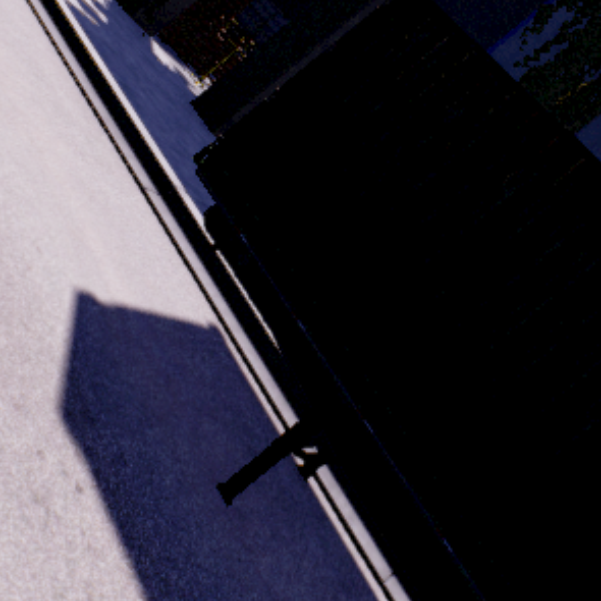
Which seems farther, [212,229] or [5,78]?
[5,78]

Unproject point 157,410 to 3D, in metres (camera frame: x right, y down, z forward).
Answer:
(-1.02, 0.74, 5.13)

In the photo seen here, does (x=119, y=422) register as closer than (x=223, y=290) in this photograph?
Yes

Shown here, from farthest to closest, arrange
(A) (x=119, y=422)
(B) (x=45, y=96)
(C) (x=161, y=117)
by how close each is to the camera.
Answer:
(C) (x=161, y=117), (B) (x=45, y=96), (A) (x=119, y=422)

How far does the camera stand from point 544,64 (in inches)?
456

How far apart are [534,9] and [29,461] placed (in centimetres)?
1219

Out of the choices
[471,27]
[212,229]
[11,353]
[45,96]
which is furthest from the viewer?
[471,27]

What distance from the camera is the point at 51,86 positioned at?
308 inches

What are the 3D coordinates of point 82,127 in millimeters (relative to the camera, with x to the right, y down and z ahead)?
(-2588, -2119, 7801)

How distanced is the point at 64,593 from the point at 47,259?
255 centimetres

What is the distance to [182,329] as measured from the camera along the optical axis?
6.45m

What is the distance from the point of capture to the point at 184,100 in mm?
13457

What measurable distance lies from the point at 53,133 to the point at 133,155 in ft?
5.46

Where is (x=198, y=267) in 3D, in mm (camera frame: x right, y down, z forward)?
(-1162, -448, 7779)

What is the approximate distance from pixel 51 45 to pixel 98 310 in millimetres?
5474

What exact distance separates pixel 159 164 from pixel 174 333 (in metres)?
3.16

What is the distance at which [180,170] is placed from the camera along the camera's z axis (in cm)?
922

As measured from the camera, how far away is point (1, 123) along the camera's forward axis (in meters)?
5.99

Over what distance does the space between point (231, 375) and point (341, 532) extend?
69.3 inches

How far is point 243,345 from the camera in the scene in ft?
24.1

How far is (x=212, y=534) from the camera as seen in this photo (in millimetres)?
4713

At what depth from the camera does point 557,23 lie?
11641mm

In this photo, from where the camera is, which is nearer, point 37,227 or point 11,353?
point 11,353
